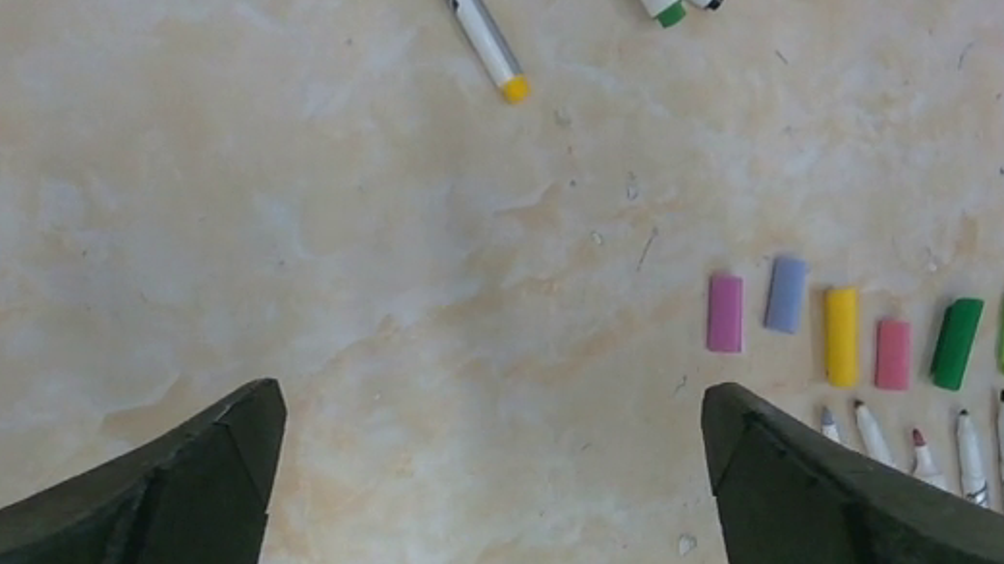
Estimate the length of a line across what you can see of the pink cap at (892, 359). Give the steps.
Physical size ~ 3.0 cm
Edges: (892, 319), (892, 389)
Apparent size = 389 - 319 = 70 px
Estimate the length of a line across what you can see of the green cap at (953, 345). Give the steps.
Physical size ~ 4.2 cm
Edges: (942, 388), (967, 298)
Apparent size = sqrt((967 - 942)**2 + (388 - 298)**2) = 93 px
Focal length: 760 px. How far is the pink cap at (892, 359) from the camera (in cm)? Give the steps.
Depth = focal length * physical size / apparent size = 760 * 3.0 / 70 = 32.6 cm
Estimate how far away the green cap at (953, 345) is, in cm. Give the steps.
Depth = focal length * physical size / apparent size = 760 * 4.2 / 93 = 34.3 cm
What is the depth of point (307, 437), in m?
0.261
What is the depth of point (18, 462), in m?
0.234
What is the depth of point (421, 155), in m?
0.271
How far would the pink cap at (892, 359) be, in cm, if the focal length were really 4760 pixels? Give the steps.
Depth = focal length * physical size / apparent size = 4760 * 3.0 / 70 = 204.0 cm
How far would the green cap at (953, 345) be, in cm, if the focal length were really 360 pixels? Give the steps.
Depth = focal length * physical size / apparent size = 360 * 4.2 / 93 = 16.3 cm
